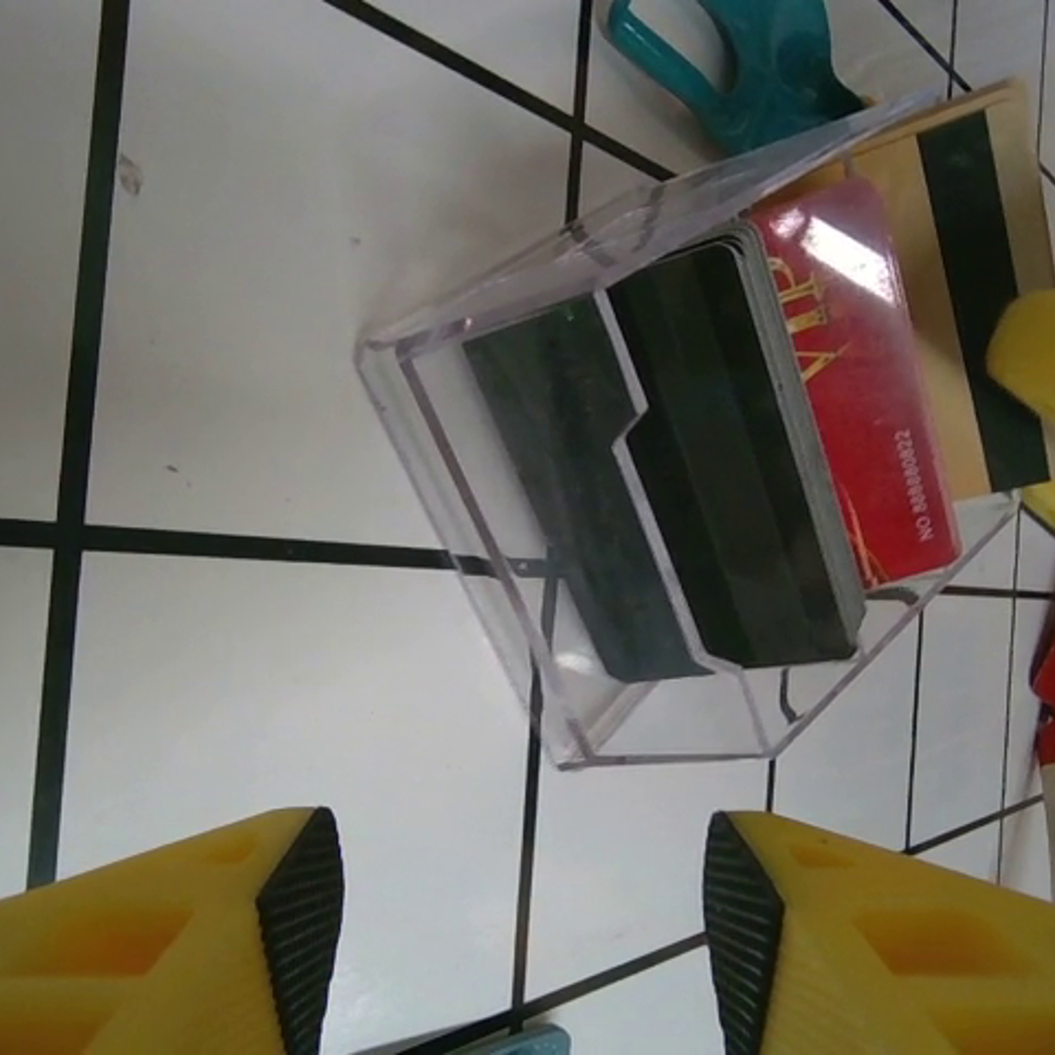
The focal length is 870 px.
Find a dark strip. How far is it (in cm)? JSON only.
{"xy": [957, 152], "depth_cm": 17.0}
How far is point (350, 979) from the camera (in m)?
0.163
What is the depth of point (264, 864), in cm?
7.6
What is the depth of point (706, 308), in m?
0.145
